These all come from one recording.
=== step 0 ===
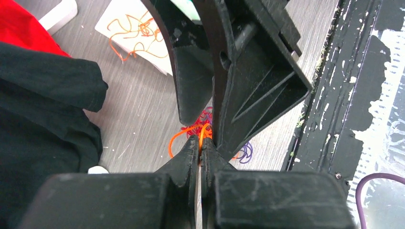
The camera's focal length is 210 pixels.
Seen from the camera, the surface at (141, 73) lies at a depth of 425 mm.
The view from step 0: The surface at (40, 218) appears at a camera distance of 30 mm.
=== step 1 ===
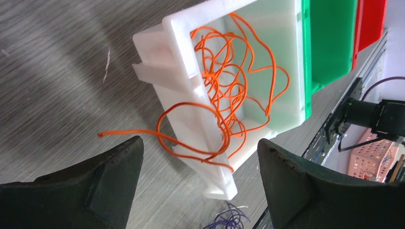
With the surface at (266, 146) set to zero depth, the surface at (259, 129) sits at 125 mm.
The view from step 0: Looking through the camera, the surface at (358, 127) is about 360 mm away.
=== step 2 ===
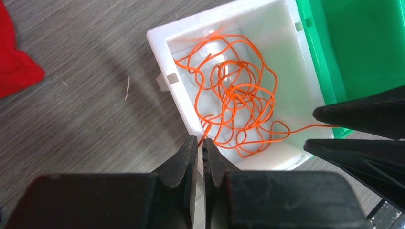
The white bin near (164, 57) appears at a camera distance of 138 mm.
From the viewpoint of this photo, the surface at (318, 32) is 253 mm away.
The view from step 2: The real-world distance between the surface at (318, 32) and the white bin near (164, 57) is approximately 214 mm.
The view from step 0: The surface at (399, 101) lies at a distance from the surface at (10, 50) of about 554 mm.
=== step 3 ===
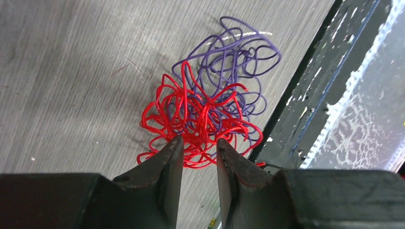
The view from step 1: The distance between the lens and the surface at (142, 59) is 164 mm.
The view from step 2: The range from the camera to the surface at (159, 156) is 224 mm.
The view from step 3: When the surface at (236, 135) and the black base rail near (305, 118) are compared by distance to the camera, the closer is the surface at (236, 135).
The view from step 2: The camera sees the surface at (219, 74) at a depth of 225 mm.
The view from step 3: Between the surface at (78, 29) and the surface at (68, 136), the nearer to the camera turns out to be the surface at (78, 29).
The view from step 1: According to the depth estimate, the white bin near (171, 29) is 98 mm from the camera.
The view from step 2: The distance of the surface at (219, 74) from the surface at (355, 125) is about 131 mm.
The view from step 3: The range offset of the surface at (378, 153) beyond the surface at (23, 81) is 327 mm.
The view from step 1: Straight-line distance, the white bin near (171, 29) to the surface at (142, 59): 74 mm.
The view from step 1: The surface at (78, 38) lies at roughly 140 mm from the camera.
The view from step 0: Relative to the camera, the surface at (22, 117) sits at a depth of 251 mm.
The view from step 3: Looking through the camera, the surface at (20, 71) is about 136 mm away.
